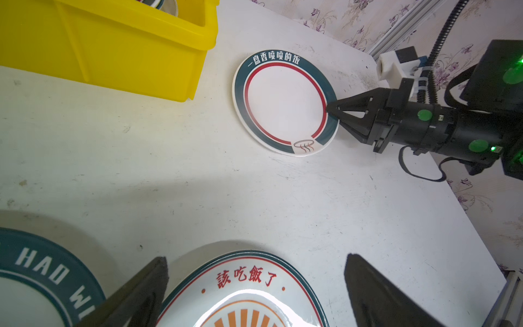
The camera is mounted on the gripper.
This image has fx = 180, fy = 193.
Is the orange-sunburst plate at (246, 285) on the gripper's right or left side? Left!
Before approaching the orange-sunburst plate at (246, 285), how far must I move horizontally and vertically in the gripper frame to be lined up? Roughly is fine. Move 1 centimeter left and 9 centimeters down.
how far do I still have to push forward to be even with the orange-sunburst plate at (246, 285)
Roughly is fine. Still 5 centimeters.
